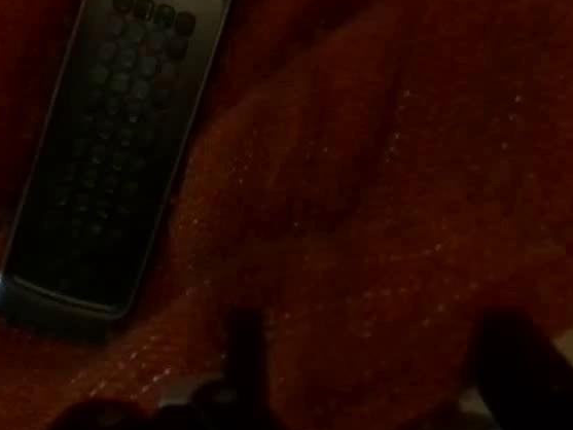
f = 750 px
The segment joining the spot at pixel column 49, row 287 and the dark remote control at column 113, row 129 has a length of 2.4 inches.
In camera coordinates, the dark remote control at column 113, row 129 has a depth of 10.6 inches.
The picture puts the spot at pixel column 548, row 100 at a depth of 8.0 inches.
